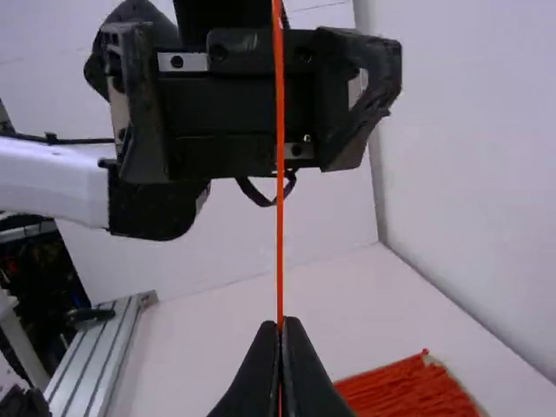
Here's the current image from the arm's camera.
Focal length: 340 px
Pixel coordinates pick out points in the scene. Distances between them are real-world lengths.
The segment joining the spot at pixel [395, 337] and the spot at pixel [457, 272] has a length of 0.190 m.
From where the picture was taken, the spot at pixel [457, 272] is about 0.676 m away.
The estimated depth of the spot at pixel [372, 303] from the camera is 0.714 m.
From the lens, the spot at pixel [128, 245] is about 0.810 m away.
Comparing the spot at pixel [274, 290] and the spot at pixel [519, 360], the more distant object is the spot at pixel [274, 290].
